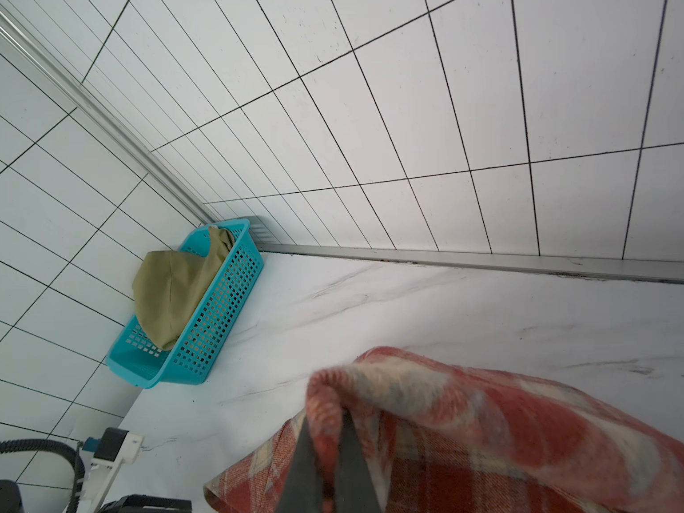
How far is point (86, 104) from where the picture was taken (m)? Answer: 0.570 m
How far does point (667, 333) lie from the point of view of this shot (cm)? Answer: 29.3 cm
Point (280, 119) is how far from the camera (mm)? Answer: 404 mm
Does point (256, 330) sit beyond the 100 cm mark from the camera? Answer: no
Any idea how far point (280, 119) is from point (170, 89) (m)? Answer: 0.204 m
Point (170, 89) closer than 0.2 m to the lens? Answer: no
